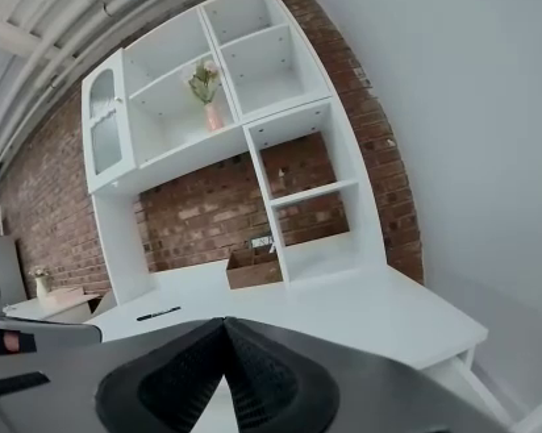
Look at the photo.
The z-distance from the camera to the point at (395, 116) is 77.8 cm.
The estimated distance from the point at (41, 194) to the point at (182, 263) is 169.3 cm.
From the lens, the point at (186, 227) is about 93.6 cm away.
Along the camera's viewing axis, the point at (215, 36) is 58.5 cm out.
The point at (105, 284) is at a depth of 100.3 cm.
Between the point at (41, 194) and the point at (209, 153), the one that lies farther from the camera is the point at (41, 194).
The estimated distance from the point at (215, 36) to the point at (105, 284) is 154.0 cm.
